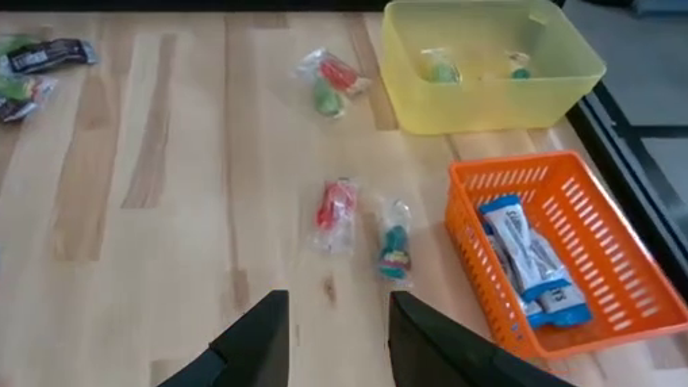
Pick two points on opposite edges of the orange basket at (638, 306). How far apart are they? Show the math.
Physical size ≈ 11.5 cm
Opposite edges: (474, 288), (626, 222)
Size in pixels = √((626 − 474)² + (288 − 222)²) = 166 px
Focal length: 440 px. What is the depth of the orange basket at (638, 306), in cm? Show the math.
Depth = focal length × physical size ÷ size in pixels = 440 × 11.5 ÷ 166 = 30.5 cm
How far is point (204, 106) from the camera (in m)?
0.43
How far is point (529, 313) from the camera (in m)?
0.31
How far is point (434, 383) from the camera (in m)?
0.08
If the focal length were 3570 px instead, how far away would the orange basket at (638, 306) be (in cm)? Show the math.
Depth = focal length × physical size ÷ size in pixels = 3570 × 11.5 ÷ 166 = 247.3 cm
